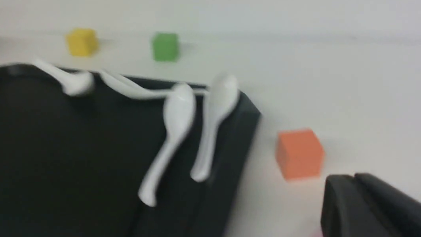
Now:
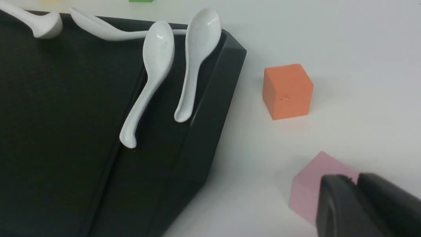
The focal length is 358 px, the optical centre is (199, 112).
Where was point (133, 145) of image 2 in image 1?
[153, 203]
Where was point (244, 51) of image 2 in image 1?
[258, 114]
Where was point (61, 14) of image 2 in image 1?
[92, 74]
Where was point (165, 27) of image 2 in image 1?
[186, 89]
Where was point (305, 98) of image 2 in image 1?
[316, 162]
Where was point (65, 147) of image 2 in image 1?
[90, 201]
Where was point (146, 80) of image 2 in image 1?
[166, 139]
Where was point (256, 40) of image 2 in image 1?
[270, 101]
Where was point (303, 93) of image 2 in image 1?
[314, 158]
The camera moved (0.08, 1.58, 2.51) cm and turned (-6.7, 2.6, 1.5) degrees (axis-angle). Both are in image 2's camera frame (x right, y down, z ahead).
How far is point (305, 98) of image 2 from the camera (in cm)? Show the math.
Same point in image 1: (316, 162)
Lens distortion: small
Without the rotation = (316, 162) rotated by (6.7, -2.6, -1.5) degrees = (298, 117)
Disparity in y = 117 − 98 = 19 px
Pixels from centre = 117 − 112 = 5 px
Depth = (focal length × move down − pixels from centre × move ahead) ÷ disparity = (358 × 1.58 − 5 × 2.51) ÷ 19 = (565.64 − 12.55) ÷ 19 = 553.09 ÷ 19 = 29.1 cm
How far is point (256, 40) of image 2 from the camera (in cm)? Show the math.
Same point in image 1: (270, 101)
Lens distortion: small
Without the rotation = (270, 101) rotated by (6.7, -2.6, -1.5) degrees = (253, 57)
Disparity in y = 57 − 40 = 17 px
Pixels from centre = 57 − 112 = -55 px
Depth = (focal length × move down − pixels from centre × move ahead) ÷ disparity = (358 × 1.58 − (-55) × 2.51) ÷ 17 = (565.64 − (-138.05)) ÷ 17 = 703.69 ÷ 17 = 41.4 cm
